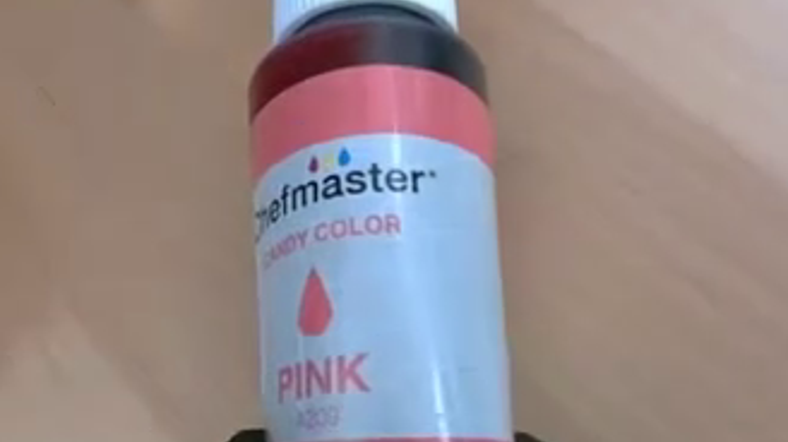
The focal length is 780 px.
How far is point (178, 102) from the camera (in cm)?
13.9
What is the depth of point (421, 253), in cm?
9.0
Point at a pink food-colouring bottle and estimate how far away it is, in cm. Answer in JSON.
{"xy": [378, 303], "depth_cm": 8.8}
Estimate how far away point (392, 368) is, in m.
0.087
